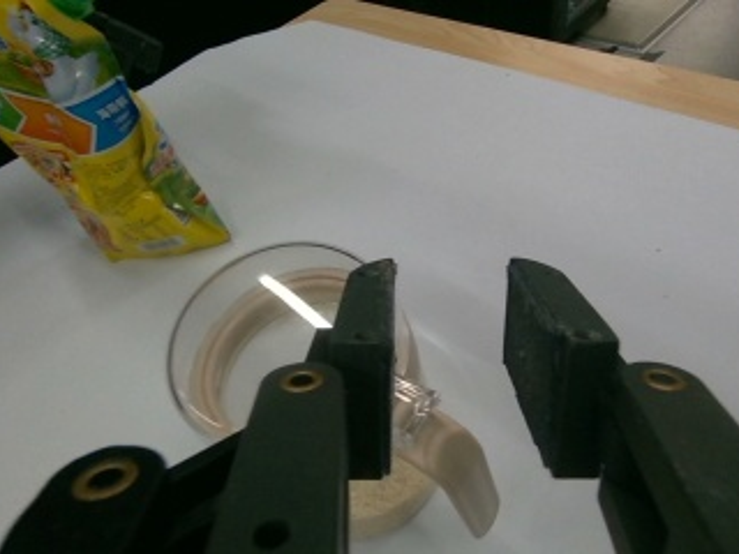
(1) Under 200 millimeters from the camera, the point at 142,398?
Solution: No
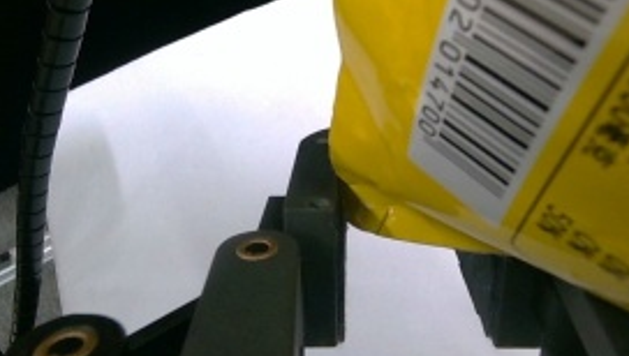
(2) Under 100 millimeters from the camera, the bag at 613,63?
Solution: Yes
